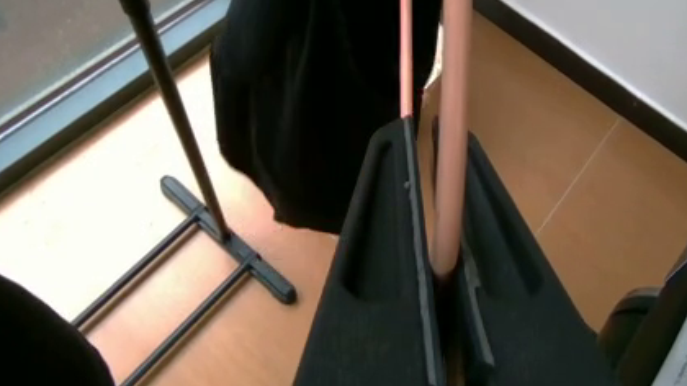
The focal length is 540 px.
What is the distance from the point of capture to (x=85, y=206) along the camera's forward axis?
4.145ft

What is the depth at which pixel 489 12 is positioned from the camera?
1579 millimetres

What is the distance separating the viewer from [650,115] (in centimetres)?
140.4

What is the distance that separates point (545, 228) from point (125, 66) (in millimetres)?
1155

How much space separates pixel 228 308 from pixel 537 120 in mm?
953

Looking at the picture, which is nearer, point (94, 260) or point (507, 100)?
point (94, 260)

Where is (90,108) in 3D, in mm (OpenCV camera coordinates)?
(-612, -207, 1327)

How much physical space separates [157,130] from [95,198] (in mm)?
220

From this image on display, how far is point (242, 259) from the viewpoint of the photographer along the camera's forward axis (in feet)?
3.952

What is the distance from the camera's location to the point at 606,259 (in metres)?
1.299

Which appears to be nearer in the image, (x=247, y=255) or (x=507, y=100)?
(x=247, y=255)

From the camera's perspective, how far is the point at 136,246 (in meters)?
1.232

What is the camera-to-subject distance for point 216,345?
3.808 ft

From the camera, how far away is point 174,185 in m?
1.266

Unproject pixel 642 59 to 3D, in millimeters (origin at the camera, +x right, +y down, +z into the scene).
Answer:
(797, -355, 1334)

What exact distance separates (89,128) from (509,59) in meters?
1.163

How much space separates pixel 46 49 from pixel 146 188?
39.2cm

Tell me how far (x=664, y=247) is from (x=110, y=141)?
1.427 meters

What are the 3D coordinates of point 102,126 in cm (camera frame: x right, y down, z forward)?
(-59.5, -16.7, 135.5)

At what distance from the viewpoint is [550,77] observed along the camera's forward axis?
1.518 m
